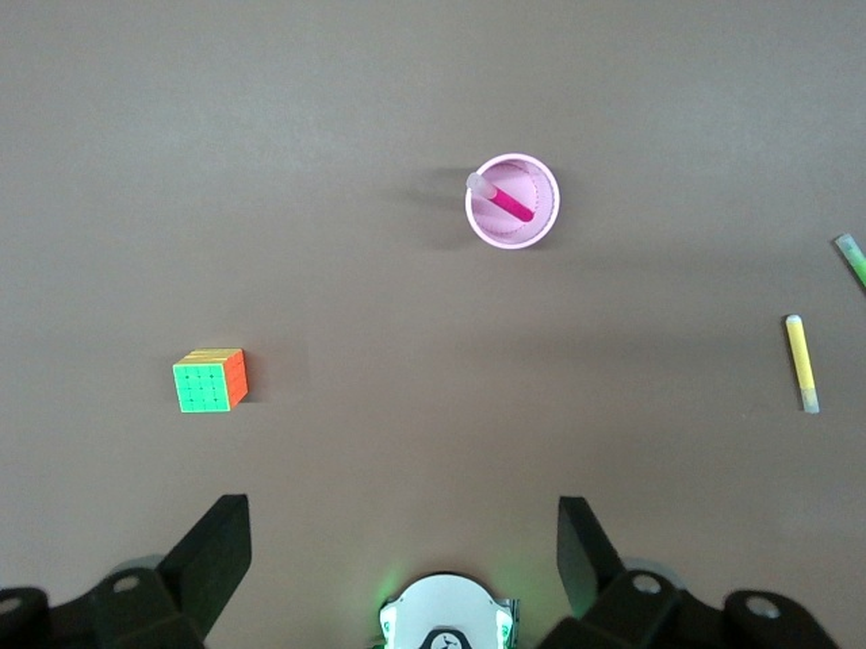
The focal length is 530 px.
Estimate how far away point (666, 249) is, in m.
0.601
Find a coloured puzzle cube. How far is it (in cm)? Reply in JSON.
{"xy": [209, 375], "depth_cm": 59.5}
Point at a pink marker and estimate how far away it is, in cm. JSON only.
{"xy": [479, 185], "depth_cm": 49.7}
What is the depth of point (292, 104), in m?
0.571
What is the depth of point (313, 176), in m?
0.590
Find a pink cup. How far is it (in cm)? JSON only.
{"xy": [518, 175], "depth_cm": 56.4}
